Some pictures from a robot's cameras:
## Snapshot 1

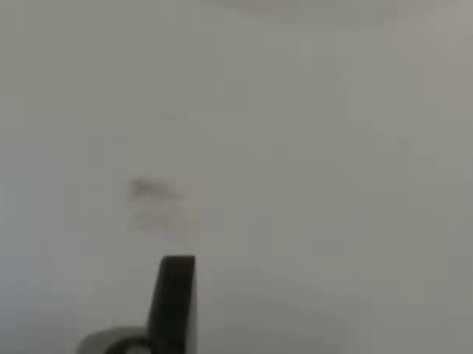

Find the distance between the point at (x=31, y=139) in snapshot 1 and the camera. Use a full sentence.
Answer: The camera sees the point at (x=31, y=139) in snapshot 1 at a depth of 32.5 centimeters.
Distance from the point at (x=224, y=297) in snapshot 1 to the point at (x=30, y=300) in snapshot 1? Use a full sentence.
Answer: A straight line from the point at (x=30, y=300) in snapshot 1 to the point at (x=224, y=297) in snapshot 1 would be 6.8 centimeters long.
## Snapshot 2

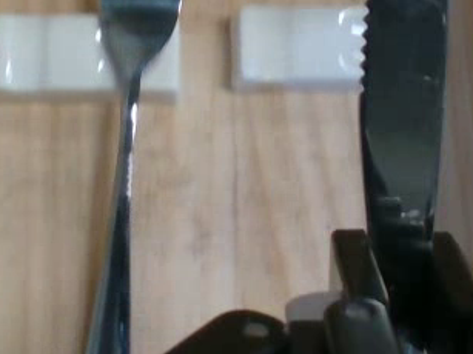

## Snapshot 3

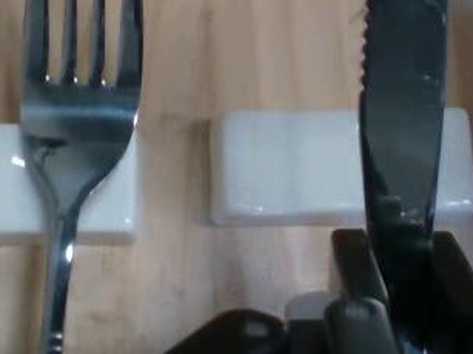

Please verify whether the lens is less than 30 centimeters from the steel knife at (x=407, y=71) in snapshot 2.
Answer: yes
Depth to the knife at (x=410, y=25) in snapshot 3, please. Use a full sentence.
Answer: Along the camera's viewing axis, the knife at (x=410, y=25) in snapshot 3 is 16.6 centimeters out.
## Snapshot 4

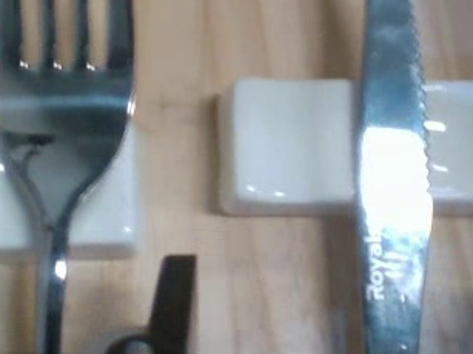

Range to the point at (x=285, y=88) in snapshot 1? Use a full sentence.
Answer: The camera sees the point at (x=285, y=88) in snapshot 1 at a depth of 32.3 centimeters.
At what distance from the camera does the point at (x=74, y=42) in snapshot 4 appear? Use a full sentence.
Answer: The point at (x=74, y=42) in snapshot 4 has a depth from the camera of 21.2 centimeters.
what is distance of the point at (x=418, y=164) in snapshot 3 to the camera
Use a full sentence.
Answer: From where the picture was taken, the point at (x=418, y=164) in snapshot 3 is about 16.9 centimeters away.
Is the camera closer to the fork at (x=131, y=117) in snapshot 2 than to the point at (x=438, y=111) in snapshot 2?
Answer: no
